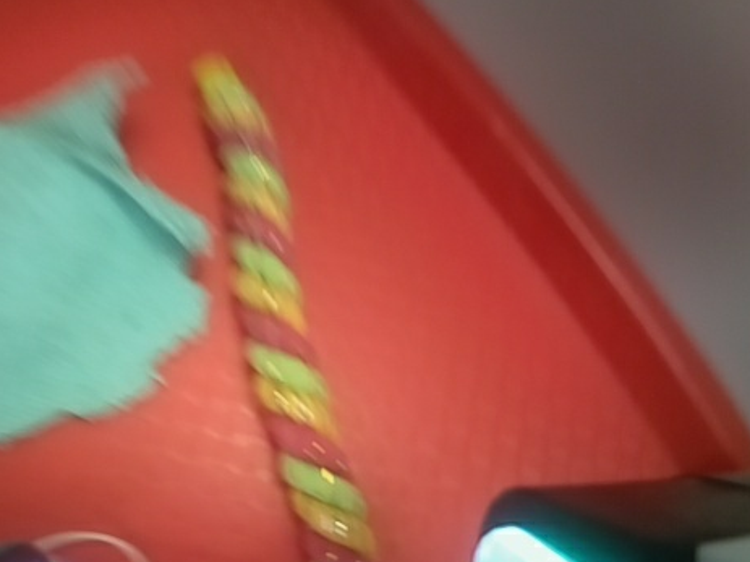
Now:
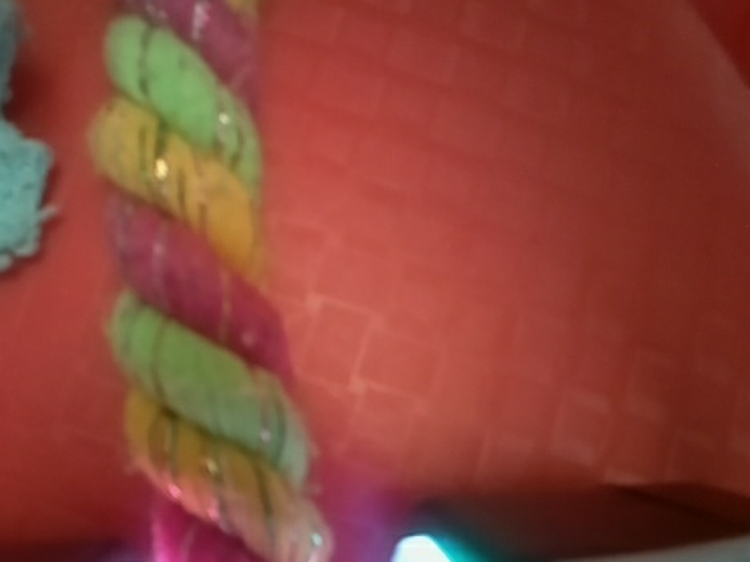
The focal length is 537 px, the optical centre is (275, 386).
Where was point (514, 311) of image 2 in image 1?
[404, 340]
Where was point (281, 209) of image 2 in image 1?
[303, 307]
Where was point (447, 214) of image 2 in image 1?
[372, 303]
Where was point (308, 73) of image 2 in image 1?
[308, 250]
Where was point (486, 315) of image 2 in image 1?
[392, 342]
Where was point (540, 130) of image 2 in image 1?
[406, 264]
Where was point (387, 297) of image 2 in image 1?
[351, 338]
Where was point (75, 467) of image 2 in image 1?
[230, 419]
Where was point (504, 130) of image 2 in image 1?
[391, 266]
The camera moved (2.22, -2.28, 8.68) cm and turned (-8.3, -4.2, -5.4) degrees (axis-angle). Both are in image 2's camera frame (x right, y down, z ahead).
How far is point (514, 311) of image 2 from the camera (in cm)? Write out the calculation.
Same point in image 1: (404, 340)
Lens distortion: small
With the camera's turn undone = (404, 340) rotated by (8.3, 4.2, 5.4) degrees = (458, 273)
Shift in x = 458 - 514 = -56 px
Pixels from centre = 458 - 275 = 183 px
Depth = (focal length · move right - pixels from centre · move ahead) / shift = (537 · 2.22 - 183 · 8.68) / (-56) = (1192.14 - 1588.44) / (-56) = -396.3 / (-56) = 7.1 cm
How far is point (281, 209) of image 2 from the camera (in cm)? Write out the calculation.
Same point in image 1: (303, 307)
Lens distortion: small
With the camera's turn undone = (303, 307) rotated by (8.3, 4.2, 5.4) degrees = (356, 229)
Shift in x = 356 - 281 = 75 px
Pixels from centre = 356 - 275 = 81 px
Depth = (focal length · move right - pixels from centre · move ahead) / shift = (537 · 2.22 - 81 · 8.68) / 75 = (1192.14 - 703.08) / 75 = 489.06 / 75 = 6.5 cm
